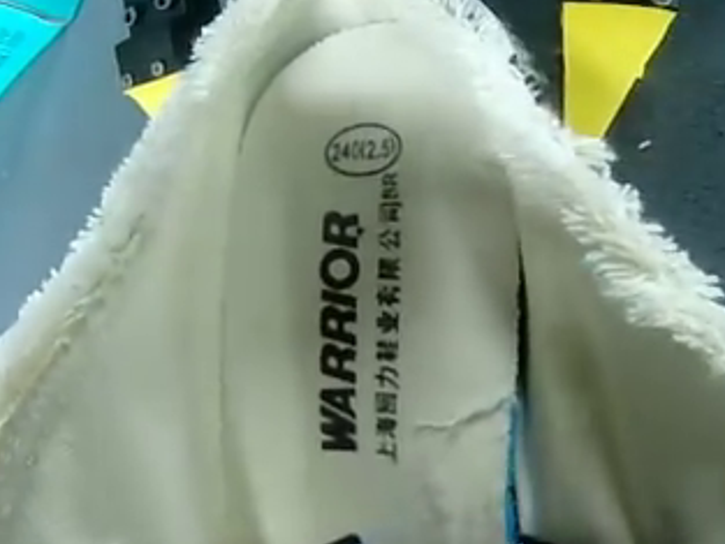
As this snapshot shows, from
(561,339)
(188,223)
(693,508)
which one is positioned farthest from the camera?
(188,223)

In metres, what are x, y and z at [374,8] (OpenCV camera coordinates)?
(0.000, -0.058, 0.096)

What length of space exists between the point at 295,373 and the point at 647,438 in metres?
0.07

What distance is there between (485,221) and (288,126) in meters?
0.05

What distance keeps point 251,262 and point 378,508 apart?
0.202 ft

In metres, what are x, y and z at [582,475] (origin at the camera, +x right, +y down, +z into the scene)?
(0.039, 0.035, 0.075)

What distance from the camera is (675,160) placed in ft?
0.31

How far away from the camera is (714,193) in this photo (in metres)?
0.09

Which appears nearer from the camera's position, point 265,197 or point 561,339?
point 561,339

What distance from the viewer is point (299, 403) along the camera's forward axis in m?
0.10

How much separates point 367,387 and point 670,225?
7.6cm

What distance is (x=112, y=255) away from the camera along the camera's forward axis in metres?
0.08

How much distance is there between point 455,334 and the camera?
0.311ft

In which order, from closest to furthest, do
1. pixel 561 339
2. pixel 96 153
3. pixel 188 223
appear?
pixel 561 339
pixel 188 223
pixel 96 153

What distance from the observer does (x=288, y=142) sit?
10.9 centimetres

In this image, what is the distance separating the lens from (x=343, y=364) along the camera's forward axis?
103 millimetres

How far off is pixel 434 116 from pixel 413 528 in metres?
0.09

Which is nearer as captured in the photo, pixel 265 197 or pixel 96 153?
pixel 265 197

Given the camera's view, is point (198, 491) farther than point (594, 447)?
Yes

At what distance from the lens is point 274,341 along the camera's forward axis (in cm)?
10.8

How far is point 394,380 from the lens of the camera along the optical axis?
99 millimetres

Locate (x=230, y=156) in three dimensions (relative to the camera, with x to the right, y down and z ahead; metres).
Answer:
(-0.030, -0.027, 0.108)
